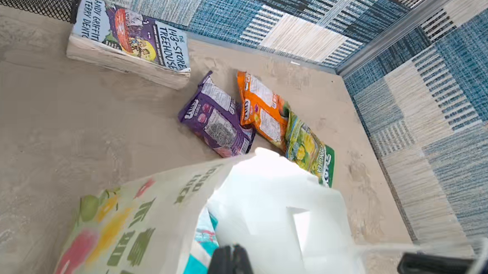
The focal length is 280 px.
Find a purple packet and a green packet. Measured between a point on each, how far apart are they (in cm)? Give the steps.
Purple packet: pixel (210, 113), depth ≈ 49.4 cm
Green packet: pixel (308, 151), depth ≈ 57.9 cm
Gap in the image plane ≈ 21.1 cm
Depth gap = 57.9 - 49.4 = 8.5 cm
Straight-line distance = √(gap in the image plane² + depth gap²) = √(21.1² + 8.5²) = 22.7 cm
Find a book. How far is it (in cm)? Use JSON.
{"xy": [118, 40], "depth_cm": 47.5}
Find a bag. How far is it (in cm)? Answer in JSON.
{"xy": [266, 108], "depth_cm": 58.8}
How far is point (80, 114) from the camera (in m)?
0.414
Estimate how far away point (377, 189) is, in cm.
72.8
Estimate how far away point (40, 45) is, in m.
0.431
